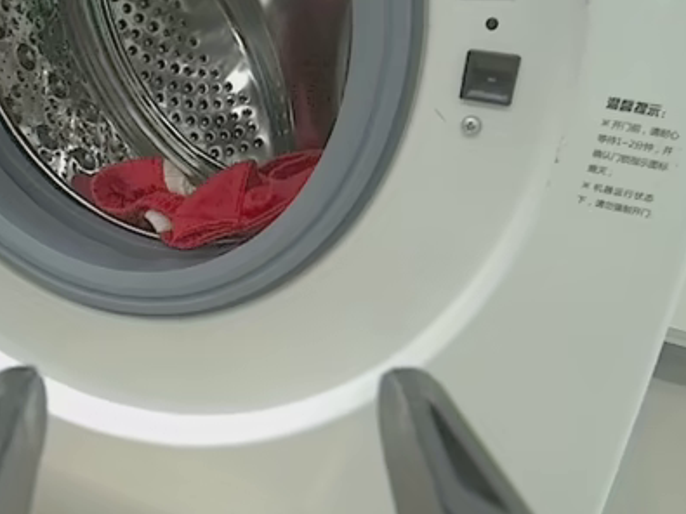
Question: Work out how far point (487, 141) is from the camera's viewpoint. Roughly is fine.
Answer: 373 mm

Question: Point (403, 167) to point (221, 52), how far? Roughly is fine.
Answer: 416 mm

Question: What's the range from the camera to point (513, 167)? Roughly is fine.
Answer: 374 mm

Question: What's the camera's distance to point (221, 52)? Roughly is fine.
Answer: 757 mm

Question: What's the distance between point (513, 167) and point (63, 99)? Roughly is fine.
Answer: 470 mm

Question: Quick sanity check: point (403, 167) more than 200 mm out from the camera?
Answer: Yep

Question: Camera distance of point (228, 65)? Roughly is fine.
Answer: 760 mm

